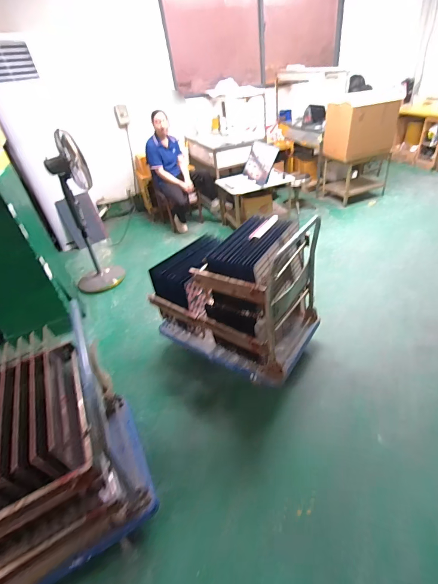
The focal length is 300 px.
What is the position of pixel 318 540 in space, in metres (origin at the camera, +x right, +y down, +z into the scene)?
(0.377, 0.933, 1.086)

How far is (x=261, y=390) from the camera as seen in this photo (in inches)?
59.72

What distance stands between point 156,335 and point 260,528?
4.072 feet

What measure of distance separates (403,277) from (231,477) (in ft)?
6.024

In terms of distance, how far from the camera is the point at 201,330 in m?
1.755

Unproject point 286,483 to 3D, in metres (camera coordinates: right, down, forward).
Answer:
(0.292, 0.818, 1.248)

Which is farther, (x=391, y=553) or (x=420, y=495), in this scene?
(x=420, y=495)

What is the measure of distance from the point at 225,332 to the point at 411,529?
1093mm

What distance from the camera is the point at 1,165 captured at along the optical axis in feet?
5.801

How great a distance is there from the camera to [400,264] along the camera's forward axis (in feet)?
7.541

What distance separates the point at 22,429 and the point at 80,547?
0.533m

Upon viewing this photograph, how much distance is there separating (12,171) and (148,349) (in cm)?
131.9

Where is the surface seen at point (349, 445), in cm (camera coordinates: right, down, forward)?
(60.1, 70.8, 132.1)

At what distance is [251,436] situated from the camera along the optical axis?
1.408 meters

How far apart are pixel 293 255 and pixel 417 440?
105.7 cm

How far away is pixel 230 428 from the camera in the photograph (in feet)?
4.783

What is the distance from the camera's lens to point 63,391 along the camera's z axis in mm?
1061

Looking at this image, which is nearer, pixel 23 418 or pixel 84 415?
pixel 23 418

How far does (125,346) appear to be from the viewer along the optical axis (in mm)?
2000

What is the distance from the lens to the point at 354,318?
189.8cm

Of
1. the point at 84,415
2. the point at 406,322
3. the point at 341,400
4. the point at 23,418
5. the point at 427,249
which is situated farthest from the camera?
the point at 427,249

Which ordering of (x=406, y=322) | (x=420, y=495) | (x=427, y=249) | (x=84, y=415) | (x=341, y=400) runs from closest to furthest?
(x=84, y=415) < (x=420, y=495) < (x=341, y=400) < (x=406, y=322) < (x=427, y=249)

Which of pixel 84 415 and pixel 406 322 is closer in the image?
pixel 84 415
